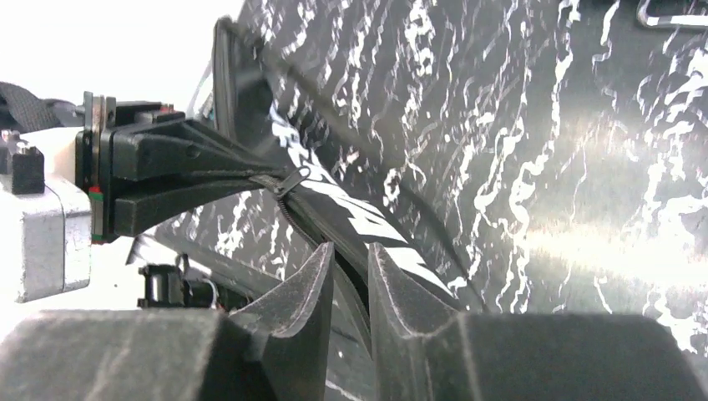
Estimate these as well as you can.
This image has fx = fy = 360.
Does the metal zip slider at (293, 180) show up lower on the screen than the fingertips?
No.
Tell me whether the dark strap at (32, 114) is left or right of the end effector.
For the dark strap at (32, 114), it's left.
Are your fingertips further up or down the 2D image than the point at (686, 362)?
The fingertips are further up in the 2D image.
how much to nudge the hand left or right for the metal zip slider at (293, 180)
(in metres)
About 0.035 metres to the left.
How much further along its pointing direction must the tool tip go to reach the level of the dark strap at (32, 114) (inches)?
2.4 inches in the pointing direction.
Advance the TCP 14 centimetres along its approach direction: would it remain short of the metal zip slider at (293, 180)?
No
